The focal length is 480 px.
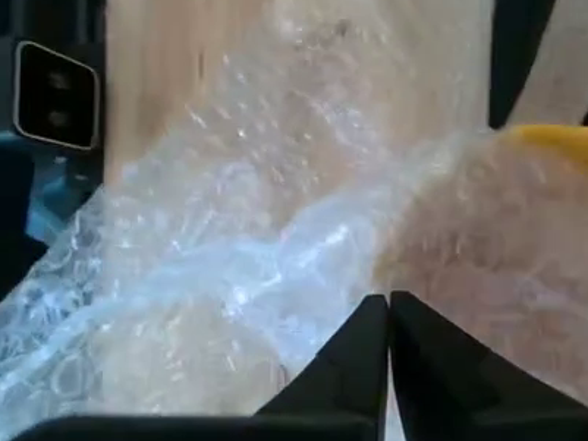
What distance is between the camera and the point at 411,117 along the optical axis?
0.686 ft

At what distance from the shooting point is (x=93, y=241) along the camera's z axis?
26.7cm

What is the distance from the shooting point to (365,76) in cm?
21.7

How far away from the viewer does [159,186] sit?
0.254 m

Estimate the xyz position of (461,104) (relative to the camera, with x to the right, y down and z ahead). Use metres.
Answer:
(0.073, -0.050, 0.202)

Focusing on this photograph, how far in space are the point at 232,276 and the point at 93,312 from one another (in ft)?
0.277

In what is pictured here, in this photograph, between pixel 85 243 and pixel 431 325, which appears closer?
pixel 431 325

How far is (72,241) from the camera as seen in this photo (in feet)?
0.890

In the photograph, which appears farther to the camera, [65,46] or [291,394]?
[65,46]

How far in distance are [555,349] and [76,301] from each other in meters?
0.239

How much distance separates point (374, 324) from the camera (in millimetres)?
82

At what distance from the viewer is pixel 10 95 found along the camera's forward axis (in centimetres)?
21.9

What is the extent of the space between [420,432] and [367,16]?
0.192 metres

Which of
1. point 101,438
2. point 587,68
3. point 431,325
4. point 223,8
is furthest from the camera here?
point 223,8

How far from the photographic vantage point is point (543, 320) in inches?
7.21

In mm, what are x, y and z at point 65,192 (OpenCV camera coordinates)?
(-121, -15, 270)

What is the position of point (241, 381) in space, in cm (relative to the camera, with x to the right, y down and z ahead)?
(-2.5, 7.9, 23.4)

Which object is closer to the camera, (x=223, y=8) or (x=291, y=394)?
(x=291, y=394)

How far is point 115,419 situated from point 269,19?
229 millimetres

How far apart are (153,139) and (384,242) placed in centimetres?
13.2

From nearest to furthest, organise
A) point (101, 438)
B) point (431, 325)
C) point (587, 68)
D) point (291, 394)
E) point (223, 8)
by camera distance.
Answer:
point (101, 438)
point (291, 394)
point (431, 325)
point (587, 68)
point (223, 8)

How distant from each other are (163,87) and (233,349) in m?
0.138

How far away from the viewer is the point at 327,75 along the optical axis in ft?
0.735
